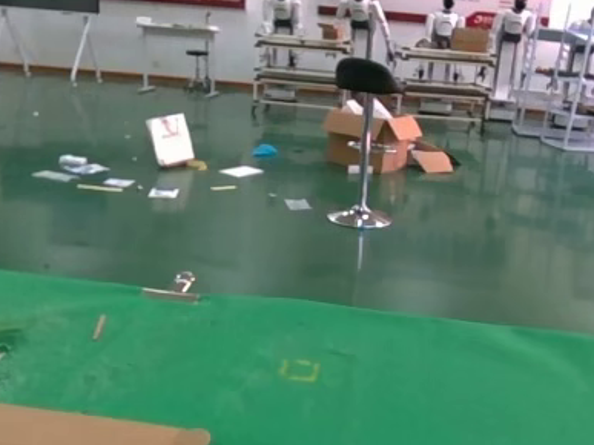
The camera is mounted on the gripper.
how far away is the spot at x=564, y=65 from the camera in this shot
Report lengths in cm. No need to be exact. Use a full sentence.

The z-distance from the camera to the spot at x=564, y=65 is 539 centimetres.

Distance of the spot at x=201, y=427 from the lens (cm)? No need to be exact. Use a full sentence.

In this image, the depth of the spot at x=201, y=427 is roughly 55 centimetres.

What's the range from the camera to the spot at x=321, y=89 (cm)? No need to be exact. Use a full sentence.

The spot at x=321, y=89 has a depth from the camera of 635 centimetres.

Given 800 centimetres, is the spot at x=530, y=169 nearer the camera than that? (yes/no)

yes

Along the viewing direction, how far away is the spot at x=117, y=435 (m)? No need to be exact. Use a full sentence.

Relative to the camera, the spot at x=117, y=435 sits at a depth of 0.53 metres.

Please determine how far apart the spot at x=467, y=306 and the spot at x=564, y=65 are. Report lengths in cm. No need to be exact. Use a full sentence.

As the crow flies, the spot at x=467, y=306 to the spot at x=564, y=65 is 372 centimetres.

